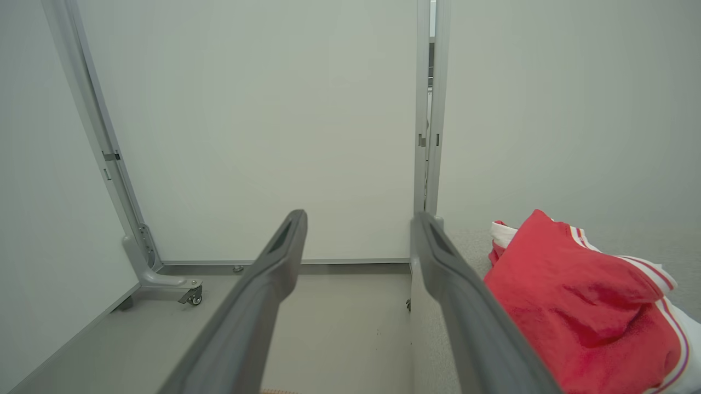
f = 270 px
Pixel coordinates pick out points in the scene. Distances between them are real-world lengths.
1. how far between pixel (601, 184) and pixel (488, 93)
450 mm.
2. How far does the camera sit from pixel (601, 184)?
778 mm.
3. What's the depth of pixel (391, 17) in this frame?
686 mm.
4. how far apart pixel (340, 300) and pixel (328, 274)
143 mm.
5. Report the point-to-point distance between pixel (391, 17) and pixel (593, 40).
527 mm.
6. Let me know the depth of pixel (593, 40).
656 mm.
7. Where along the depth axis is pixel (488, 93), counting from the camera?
726 mm.
